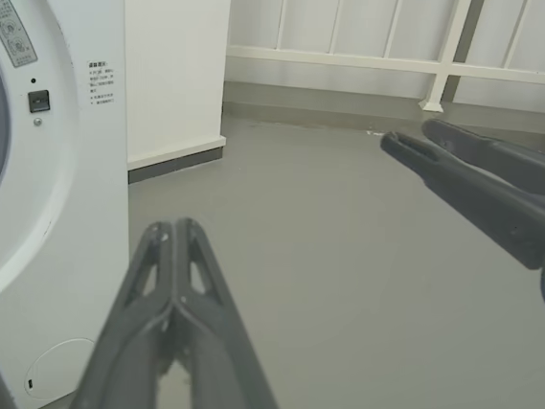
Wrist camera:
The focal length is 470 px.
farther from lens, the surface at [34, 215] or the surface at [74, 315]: The surface at [74, 315].
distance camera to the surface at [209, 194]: 1270 mm.
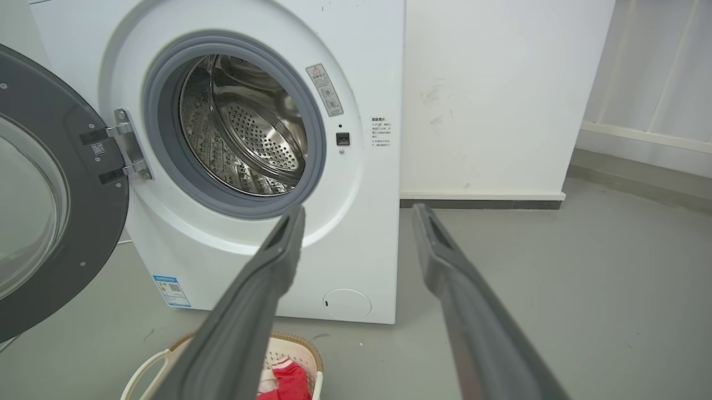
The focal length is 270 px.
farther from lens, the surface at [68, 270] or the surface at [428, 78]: The surface at [428, 78].
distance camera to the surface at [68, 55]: 440 mm.
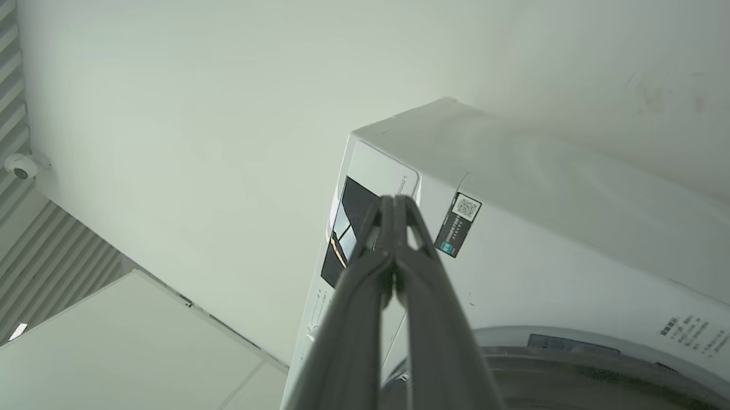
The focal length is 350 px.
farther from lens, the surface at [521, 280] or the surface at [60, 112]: The surface at [60, 112].
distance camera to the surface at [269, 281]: 1355 mm.
